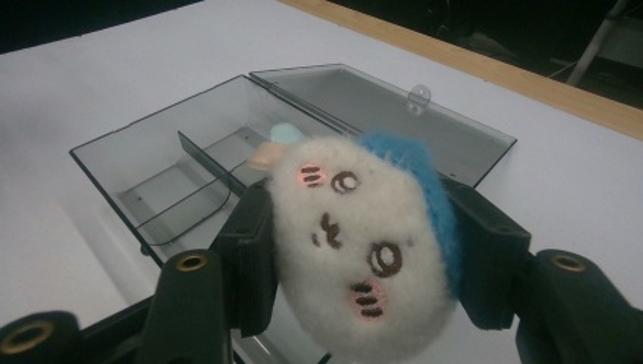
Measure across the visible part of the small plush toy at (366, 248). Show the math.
Actual size ≈ 4.3 cm
Endpoints: (276, 258), (456, 239)
Size in the image = √((456 − 276)² + (258 − 239)²) = 181 px
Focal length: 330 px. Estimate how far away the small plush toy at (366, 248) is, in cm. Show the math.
Distance from the camera = focal length × actual size ÷ size in the image = 330 × 4.3 ÷ 181 = 7.8 cm
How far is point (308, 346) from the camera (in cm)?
16.1
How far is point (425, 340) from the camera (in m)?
0.079
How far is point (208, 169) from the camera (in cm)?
22.4
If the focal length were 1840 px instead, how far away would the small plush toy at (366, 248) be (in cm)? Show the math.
Distance from the camera = focal length × actual size ÷ size in the image = 1840 × 4.3 ÷ 181 = 43.7 cm
